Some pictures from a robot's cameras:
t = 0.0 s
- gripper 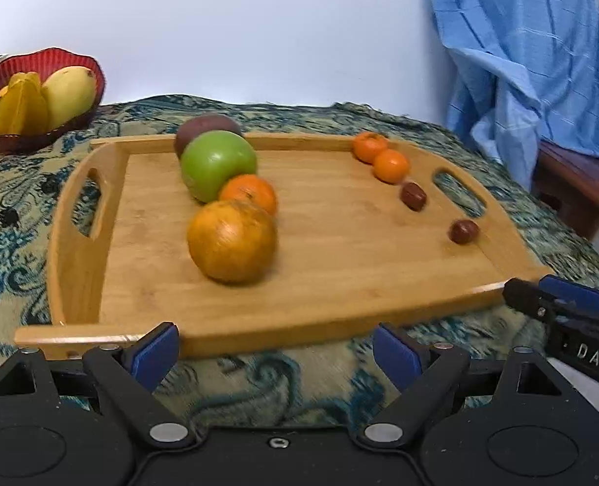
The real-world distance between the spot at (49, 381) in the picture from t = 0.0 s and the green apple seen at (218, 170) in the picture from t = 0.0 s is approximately 8.1 inches.
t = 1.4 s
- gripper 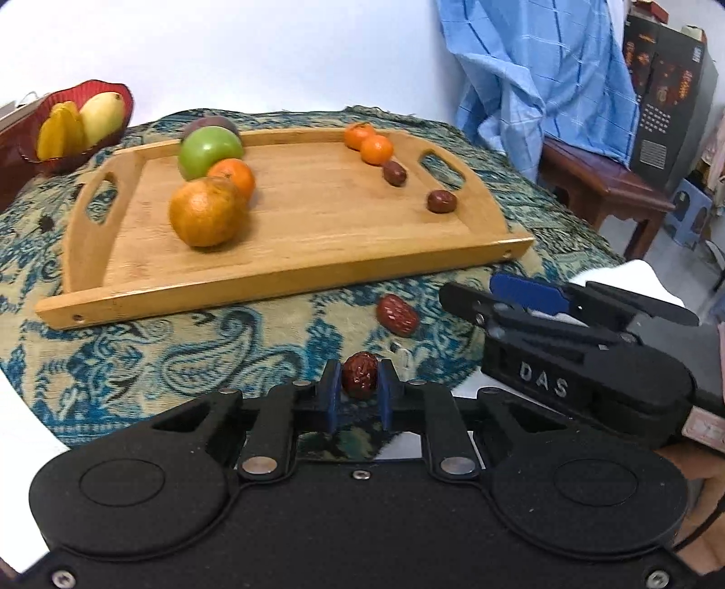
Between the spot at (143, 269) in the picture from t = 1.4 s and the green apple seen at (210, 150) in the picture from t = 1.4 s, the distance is 4.4 inches.
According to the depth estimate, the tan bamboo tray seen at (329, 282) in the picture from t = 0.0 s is 9.4 inches from the camera.
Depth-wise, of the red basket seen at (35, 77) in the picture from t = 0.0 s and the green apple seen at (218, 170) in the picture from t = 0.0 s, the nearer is the green apple.
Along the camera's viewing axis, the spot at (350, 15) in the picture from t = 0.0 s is 25.2 inches out.
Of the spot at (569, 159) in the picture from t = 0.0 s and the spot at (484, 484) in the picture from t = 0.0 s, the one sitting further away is the spot at (569, 159) in the picture from t = 0.0 s.
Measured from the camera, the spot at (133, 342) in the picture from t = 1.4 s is 6.5 inches away.
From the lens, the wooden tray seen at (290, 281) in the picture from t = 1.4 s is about 7.9 inches away.
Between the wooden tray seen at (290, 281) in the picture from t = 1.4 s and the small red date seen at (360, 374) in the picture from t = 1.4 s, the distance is 3.4 inches.
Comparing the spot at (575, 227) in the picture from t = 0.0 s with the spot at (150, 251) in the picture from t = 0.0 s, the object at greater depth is the spot at (575, 227) in the picture from t = 0.0 s.
